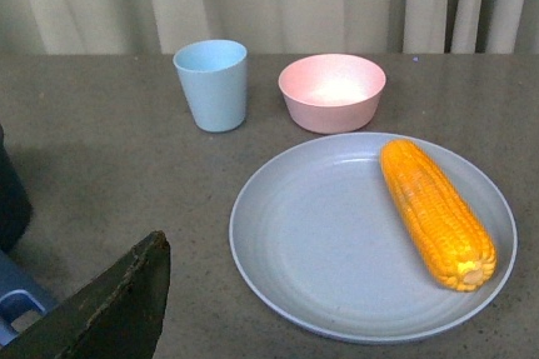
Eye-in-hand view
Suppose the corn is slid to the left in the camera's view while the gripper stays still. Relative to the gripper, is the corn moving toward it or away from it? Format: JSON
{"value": "toward it"}

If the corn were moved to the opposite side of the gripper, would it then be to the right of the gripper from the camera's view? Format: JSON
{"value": "no"}

